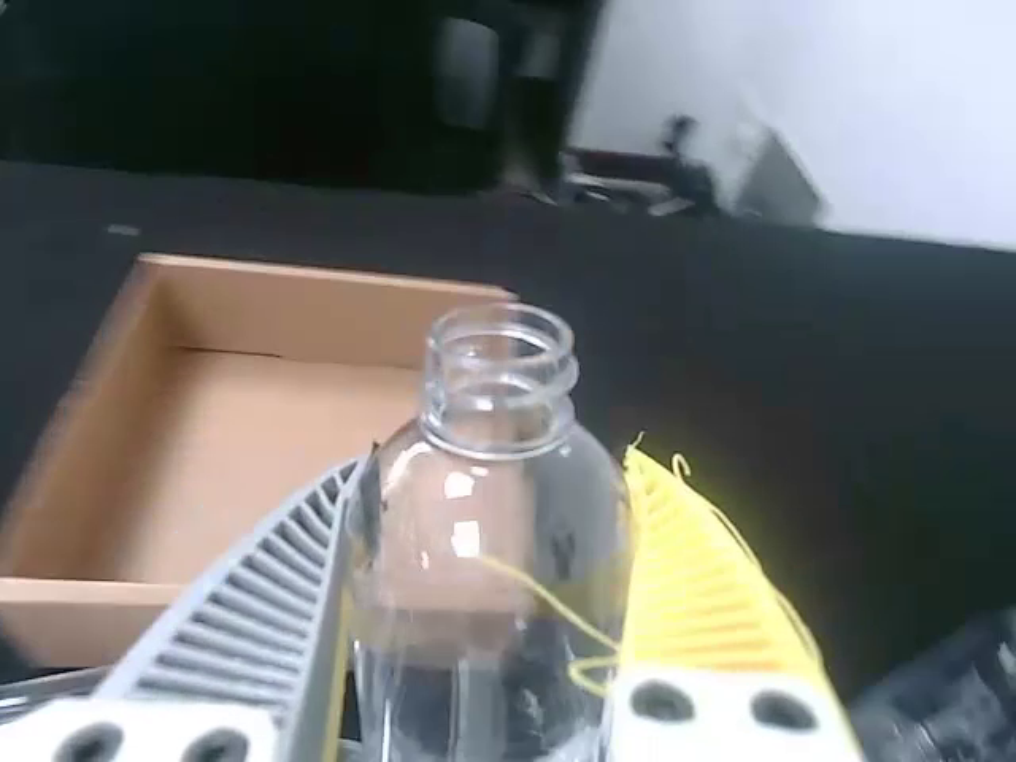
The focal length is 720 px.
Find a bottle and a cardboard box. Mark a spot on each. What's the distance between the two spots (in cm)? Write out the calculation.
Bottle: pixel (492, 499), depth ≈ 9.9 cm
Cardboard box: pixel (234, 380), depth ≈ 34.9 cm
Gap across the image ≈ 12.4 cm
Depth gap = 34.9 − 9.9 = 25.0 cm
Total distance = √(gap across the image² + depth gap²) = √(12.4² + 25.0²) = 27.9 cm
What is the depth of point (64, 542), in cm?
25.6
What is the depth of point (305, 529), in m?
0.107
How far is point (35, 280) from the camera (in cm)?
39.7
